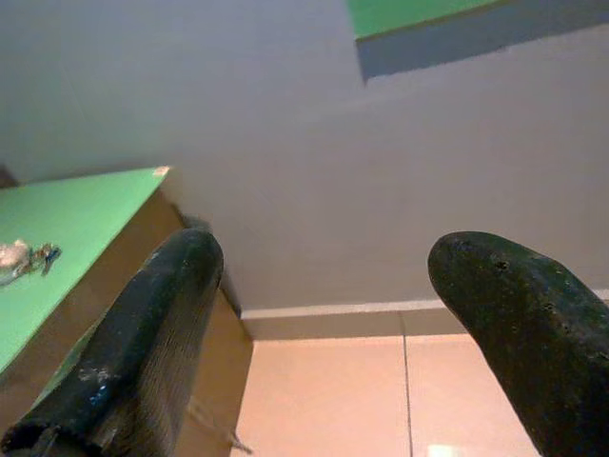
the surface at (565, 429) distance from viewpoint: 62 mm
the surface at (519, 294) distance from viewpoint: 70 mm
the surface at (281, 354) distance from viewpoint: 898 mm
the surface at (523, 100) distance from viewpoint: 498 mm
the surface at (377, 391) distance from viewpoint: 780 mm
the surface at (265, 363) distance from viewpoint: 893 mm
